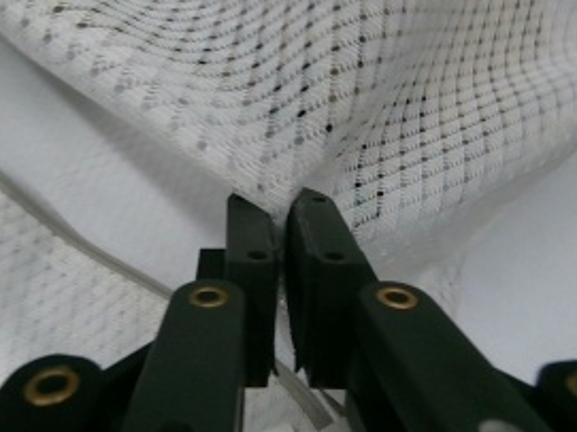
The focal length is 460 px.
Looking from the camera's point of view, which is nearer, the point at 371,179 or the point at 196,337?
the point at 196,337

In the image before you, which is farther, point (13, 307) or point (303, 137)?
point (13, 307)

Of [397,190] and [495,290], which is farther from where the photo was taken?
[495,290]

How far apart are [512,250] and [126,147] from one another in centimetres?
19.0

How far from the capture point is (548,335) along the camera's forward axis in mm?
207

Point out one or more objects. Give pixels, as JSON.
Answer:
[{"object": "netting", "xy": [318, 50]}]

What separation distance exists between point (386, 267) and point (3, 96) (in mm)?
205

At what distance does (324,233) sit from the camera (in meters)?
0.092

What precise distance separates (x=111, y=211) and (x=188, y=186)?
0.037 m

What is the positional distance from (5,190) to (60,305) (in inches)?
2.49

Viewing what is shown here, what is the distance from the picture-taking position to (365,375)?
7.7cm

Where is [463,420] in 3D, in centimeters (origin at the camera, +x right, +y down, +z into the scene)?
(1.9, 2.2, 5.3)

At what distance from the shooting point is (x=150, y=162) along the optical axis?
0.218m

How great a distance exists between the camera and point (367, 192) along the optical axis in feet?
0.496

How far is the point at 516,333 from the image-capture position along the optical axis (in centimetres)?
20.6

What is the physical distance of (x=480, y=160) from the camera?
0.548ft

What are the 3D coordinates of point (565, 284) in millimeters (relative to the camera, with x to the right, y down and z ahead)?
(123, 30, 222)

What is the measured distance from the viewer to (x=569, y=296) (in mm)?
219
